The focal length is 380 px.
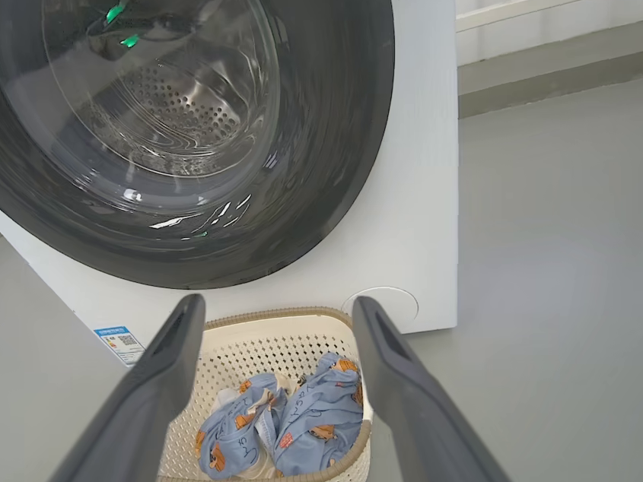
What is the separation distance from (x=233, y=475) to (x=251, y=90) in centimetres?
43.6

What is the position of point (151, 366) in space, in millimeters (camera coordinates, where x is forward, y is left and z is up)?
(77, 38, -28)

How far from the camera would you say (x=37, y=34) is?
0.35m

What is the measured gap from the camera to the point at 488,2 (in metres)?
1.27

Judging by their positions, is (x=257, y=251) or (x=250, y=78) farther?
(x=257, y=251)

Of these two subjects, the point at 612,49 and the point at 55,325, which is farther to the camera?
the point at 612,49

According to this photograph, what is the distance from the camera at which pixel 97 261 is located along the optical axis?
45.2 cm

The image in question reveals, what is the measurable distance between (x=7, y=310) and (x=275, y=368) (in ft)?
3.05

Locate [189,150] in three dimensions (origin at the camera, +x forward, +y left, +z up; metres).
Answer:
(0.451, 0.161, 0.111)

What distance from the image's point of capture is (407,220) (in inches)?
18.35

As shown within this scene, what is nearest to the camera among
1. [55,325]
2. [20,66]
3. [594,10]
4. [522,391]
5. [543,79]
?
[20,66]

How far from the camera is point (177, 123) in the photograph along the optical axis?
1.417ft

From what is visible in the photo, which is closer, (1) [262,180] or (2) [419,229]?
(1) [262,180]

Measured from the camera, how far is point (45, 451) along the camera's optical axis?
1.858ft

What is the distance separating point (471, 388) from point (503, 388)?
0.04 m

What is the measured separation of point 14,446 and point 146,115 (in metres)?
0.67

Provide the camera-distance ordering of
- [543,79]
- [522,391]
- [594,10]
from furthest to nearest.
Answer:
[594,10] → [543,79] → [522,391]

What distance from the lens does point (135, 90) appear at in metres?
0.40

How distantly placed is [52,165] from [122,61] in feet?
0.49

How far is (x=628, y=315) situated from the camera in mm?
571

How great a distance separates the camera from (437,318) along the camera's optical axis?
1.876 feet

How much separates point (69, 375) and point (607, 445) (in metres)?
0.90

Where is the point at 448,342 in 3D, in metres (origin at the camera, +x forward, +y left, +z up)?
(0.596, -0.194, -0.157)
